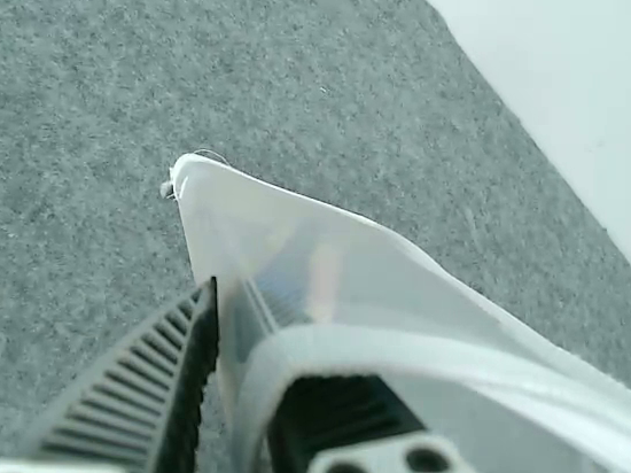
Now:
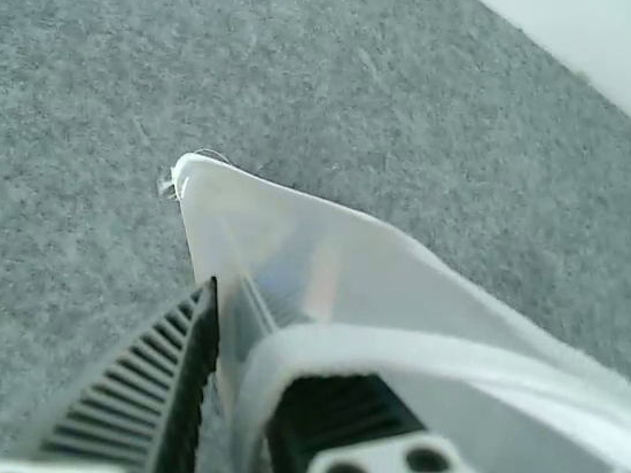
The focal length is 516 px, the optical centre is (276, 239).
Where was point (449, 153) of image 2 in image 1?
[520, 312]
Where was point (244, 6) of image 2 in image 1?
[380, 126]
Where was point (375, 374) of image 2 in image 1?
on the gripper
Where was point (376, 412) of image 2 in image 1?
on the gripper
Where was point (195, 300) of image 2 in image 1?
on the gripper
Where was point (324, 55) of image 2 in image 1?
[434, 189]
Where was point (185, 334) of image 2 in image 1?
on the gripper
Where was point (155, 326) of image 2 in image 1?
on the gripper
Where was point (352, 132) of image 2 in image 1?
[441, 265]
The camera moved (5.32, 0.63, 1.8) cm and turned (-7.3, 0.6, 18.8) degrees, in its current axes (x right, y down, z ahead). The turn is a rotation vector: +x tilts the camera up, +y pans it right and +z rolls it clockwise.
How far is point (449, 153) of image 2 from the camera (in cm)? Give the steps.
In image 1: (520, 312)
Lens distortion: small
Corrected for the turn = (520, 312) rotated by (7.3, -0.6, -18.8) degrees = (513, 166)
Parallax in x = 513 - 449 = 64 px
Pixels from centre = 513 - 276 = 237 px
Depth = (focal length * move right - pixels from centre * move ahead) / parallax = (516 * 5.32 - 237 * 1.8) / 64 = (2745.12 - 426.6) / 64 = 2318.52 / 64 = 36.2 cm
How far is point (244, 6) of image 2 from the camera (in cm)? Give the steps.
In image 1: (380, 126)
Lens distortion: small
Corrected for the turn = (380, 126) rotated by (7.3, -0.6, -18.8) degrees = (324, 28)
Parallax in x = 324 - 244 = 80 px
Pixels from centre = 324 - 276 = 48 px
Depth = (focal length * move right - pixels from centre * move ahead) / parallax = (516 * 5.32 - 48 * 1.8) / 80 = (2745.12 - 86.4) / 80 = 2658.72 / 80 = 33.2 cm
